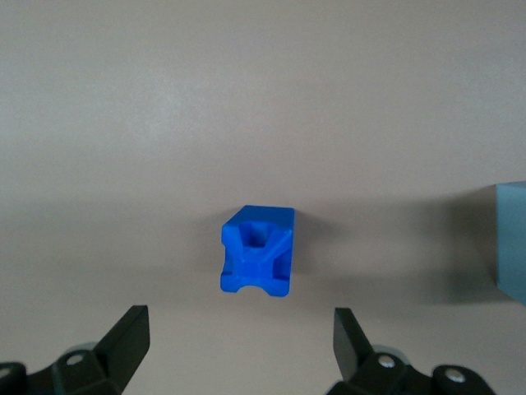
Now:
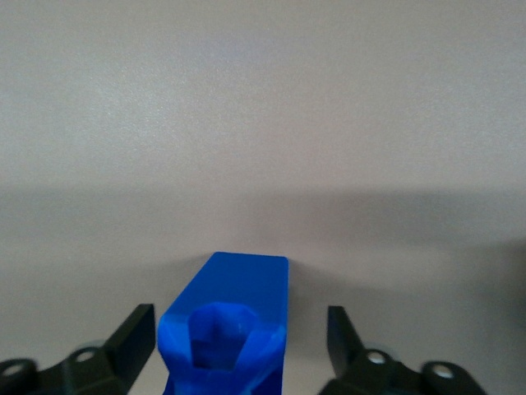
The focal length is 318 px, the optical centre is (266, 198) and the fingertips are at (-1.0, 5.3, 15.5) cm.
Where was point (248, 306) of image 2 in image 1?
[271, 222]
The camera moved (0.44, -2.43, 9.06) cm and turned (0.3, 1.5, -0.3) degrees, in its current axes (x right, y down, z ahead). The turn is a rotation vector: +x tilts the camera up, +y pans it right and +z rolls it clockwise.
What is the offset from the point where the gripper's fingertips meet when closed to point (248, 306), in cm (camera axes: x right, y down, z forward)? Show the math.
Same point in image 1: (271, 222)
Lens distortion: small
Without the rotation = (271, 222) rotated by (-0.3, -1.5, 0.3) degrees = (263, 224)
Parallax in y = 224 - 306 = -82 px
Pixels from centre = 224 - 198 = 26 px
Depth = (focal length * move down - pixels from centre * move ahead) / parallax = (318 * (-2.43) - 26 * 9.06) / (-82) = (-772.74 - 235.56) / (-82) = -1008.3 / (-82) = 12.3 cm
Right of the camera = (x - centre x) * depth / focal length = (248 - 266) * 12.3 / 318 = -0.7 cm
Down from the camera = (y - centre y) * depth / focal length = (306 - 198) * 12.3 / 318 = 4.2 cm
Offset = (right, down, depth) - fingertips = (-0.7, 4.2, 12.3) - (-1.0, 5.3, 15.5) = (0.3, -1.1, -3.2) cm
Would closing now pinch that exact spot? maybe
